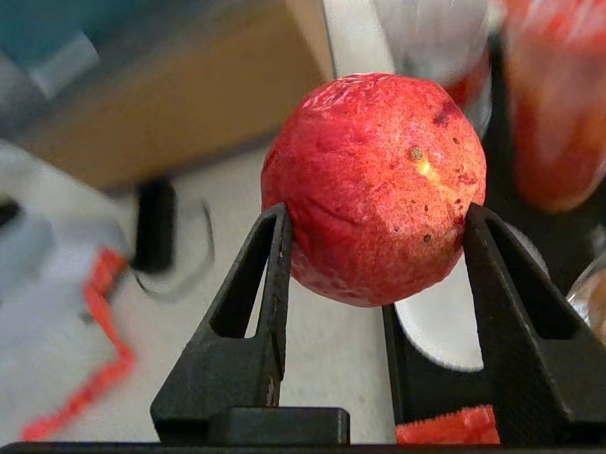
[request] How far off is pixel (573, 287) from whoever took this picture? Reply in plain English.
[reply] 0.238 meters.
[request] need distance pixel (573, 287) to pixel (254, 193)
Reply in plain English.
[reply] That's roughly 0.274 meters.
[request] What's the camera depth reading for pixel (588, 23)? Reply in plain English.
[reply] About 0.134 meters from the camera.
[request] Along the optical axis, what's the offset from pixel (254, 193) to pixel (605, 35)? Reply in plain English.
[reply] Roughly -0.261 meters.
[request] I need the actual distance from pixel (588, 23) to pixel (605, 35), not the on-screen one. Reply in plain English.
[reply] Best guess: 0.008 meters.
